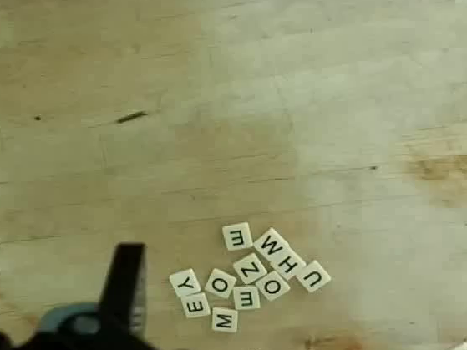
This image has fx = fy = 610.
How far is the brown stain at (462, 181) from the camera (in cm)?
40.7
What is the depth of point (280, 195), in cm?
42.2
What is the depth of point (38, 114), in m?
0.43
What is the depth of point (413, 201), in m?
0.41
